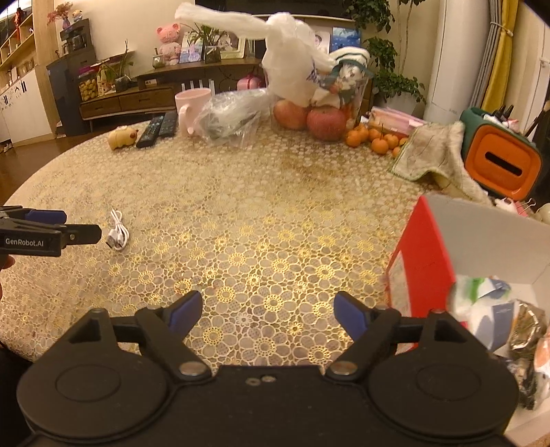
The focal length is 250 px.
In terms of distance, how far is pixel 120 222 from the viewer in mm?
320

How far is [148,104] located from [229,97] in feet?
5.427

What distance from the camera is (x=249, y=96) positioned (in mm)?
489

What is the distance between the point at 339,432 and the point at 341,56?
596mm

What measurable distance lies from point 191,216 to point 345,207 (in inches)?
8.37

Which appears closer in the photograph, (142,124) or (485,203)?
(485,203)

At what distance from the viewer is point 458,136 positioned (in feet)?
1.194

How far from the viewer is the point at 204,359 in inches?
8.00

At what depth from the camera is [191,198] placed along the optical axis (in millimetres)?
363

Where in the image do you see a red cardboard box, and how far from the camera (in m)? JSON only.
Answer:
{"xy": [426, 261], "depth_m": 0.169}

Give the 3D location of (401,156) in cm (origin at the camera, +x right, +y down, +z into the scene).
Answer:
(24.7, -14.7, 42.0)

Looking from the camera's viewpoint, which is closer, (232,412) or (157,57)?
(232,412)

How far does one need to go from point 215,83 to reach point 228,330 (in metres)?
1.943

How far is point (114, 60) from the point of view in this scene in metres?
1.572

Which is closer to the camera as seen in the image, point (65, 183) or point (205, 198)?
point (205, 198)

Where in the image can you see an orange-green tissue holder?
(498, 162)

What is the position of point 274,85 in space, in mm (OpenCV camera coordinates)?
(8, -289, 437)

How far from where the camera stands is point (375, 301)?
0.242 meters

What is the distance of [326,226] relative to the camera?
321mm
